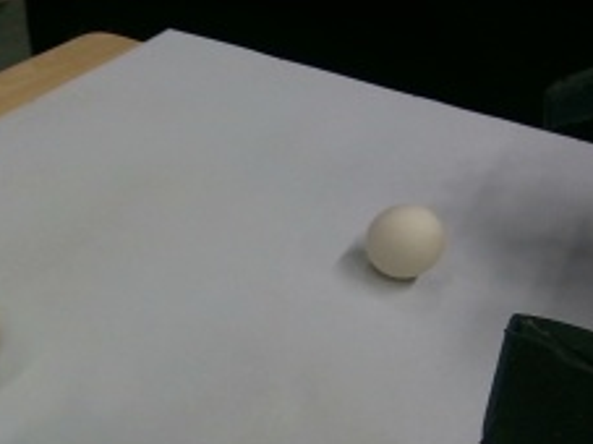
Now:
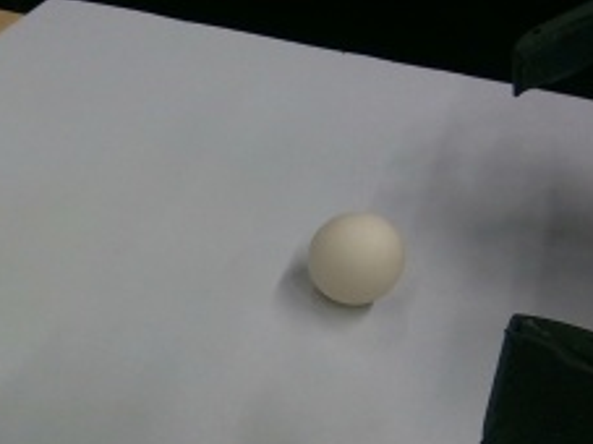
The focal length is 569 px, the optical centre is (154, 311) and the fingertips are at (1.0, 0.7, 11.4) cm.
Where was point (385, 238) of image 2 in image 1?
[431, 227]
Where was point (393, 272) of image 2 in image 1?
[434, 253]
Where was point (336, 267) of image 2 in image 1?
[388, 246]
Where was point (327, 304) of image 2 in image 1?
[378, 277]
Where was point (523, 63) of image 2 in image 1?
[552, 105]
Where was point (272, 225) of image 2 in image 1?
[339, 218]
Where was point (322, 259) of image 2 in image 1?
[377, 239]
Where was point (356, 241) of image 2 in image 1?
[406, 226]
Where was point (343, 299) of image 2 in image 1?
[392, 273]
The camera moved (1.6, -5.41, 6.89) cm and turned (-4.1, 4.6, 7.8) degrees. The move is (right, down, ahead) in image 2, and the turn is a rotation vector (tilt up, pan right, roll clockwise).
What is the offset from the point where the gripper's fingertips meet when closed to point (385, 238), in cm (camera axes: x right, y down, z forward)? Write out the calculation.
Same point in image 1: (431, 227)
Lens distortion: small
With the camera's turn undone = (431, 227) rotated by (4.1, -4.6, -7.8) degrees = (364, 155)
Shift in y = 155 − 238 = -83 px
Pixels from centre = 155 − 311 = -156 px
Depth = (focal length × move down − pixels from centre × move ahead) / shift = (569 × (-5.41) − (-156) × 6.89) / (-83) = (-3078.29 − (-1074.84)) / (-83) = -2003.45 / (-83) = 24.1 cm
Right of the camera = (x − centre x) × depth / focal length = (385 − 154) × 24.1 / 569 = 9.8 cm
Down from the camera = (y − centre y) × depth / focal length = (238 − 311) × 24.1 / 569 = -3.1 cm
Offset = (right, down, depth) − fingertips = (9.8, -3.1, 24.1) − (1.0, 0.7, 11.4) = (8.8, -3.8, 12.7) cm
Is that point where the fingertips would close? no
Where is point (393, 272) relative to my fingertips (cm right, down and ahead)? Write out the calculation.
Same point in image 1: (434, 253)
Lens distortion: small
With the camera's turn undone = (434, 253) rotated by (4.1, -4.6, -7.8) degrees = (370, 181)
Shift in y = 181 − 272 = -91 px
Pixels from centre = 181 − 311 = -130 px
Depth = (focal length × move down − pixels from centre × move ahead) / shift = (569 × (-5.41) − (-130) × 6.89) / (-91) = (-3078.29 − (-895.7)) / (-91) = -2182.59 / (-91) = 24.0 cm
Right of the camera = (x − centre x) × depth / focal length = (393 − 154) × 24.0 / 569 = 10.1 cm
Down from the camera = (y − centre y) × depth / focal length = (272 − 311) × 24.0 / 569 = -1.6 cm
Offset = (right, down, depth) − fingertips = (10.1, -1.6, 24.0) − (1.0, 0.7, 11.4) = (9.1, -2.3, 12.6) cm
Is that point where the fingertips would close? no
